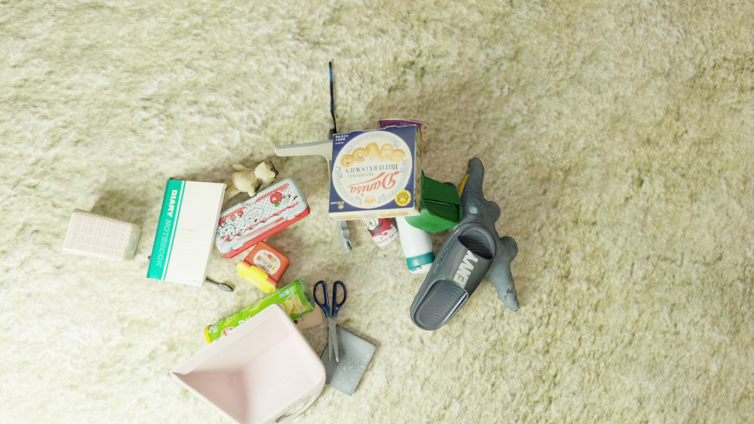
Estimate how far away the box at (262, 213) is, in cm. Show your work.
Opposite edges: (214, 243), (303, 193)
True size across the line of sight ≈ 20.5 cm
Apparent size = sqrt((303 - 214)^2 + (243 - 193)^2) = 102 px
Focal length ≈ 540 px
Distance from the camera = focal length * true size / apparent size = 540 * 20.5 / 102 = 108.5 cm
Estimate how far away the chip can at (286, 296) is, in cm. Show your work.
Opposite edges: (207, 342), (310, 289)
True size across the line of sight ≈ 23.2 cm
Apparent size = sqrt((310 - 207)^2 + (342 - 289)^2) = 116 px
Distance from the camera = focal length * true size / apparent size = 540 * 23.2 / 116 = 108.0 cm
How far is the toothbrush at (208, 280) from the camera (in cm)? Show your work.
Opposite edges: (148, 256), (233, 291)
True size across the line of sight ≈ 19.0 cm
Apparent size = sqrt((233 - 148)^2 + (291 - 256)^2) = 92 px
Distance from the camera = focal length * true size / apparent size = 540 * 19.0 / 92 = 111.5 cm
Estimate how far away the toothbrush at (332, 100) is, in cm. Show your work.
Opposite edges: (330, 61), (331, 138)
True size across the line of sight ≈ 17.3 cm
Apparent size = sqrt((331 - 330)^2 + (138 - 61)^2) = 77 px
Distance from the camera = focal length * true size / apparent size = 540 * 17.3 / 77 = 121.3 cm
